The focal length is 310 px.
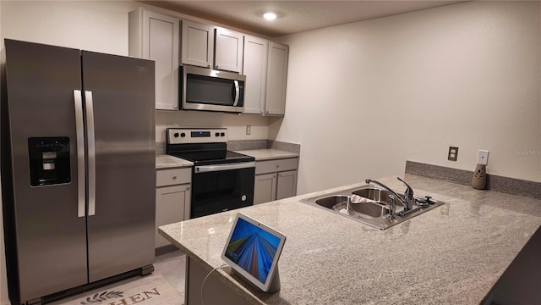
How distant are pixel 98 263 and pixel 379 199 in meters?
2.06

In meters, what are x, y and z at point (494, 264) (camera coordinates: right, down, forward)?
(0.85, 0.42, 1.18)

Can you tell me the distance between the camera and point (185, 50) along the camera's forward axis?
9.64ft

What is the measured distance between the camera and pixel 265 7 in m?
2.82

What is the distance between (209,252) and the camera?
1150 millimetres

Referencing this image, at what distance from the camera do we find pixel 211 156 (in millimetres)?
3215

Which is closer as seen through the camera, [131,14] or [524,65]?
[524,65]

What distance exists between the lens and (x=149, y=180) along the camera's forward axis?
2402 millimetres

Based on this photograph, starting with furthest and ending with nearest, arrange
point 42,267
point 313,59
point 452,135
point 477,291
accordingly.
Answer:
point 313,59
point 452,135
point 42,267
point 477,291

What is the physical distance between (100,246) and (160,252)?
75 cm

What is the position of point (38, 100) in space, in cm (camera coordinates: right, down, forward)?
(-139, -31, 187)

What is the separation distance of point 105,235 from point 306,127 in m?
2.33

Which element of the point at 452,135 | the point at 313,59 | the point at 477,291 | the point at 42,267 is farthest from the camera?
the point at 313,59

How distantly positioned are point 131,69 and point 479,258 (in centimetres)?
229

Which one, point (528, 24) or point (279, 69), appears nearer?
point (528, 24)

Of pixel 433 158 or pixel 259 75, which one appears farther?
pixel 259 75

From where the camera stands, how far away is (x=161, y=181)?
2.67 m

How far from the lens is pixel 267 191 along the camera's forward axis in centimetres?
357

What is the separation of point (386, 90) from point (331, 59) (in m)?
0.74

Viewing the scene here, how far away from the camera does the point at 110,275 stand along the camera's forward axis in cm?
233

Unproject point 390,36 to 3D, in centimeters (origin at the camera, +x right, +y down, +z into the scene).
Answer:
(111, -106, 287)

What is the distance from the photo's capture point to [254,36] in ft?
12.6

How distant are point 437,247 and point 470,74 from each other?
1.71 meters
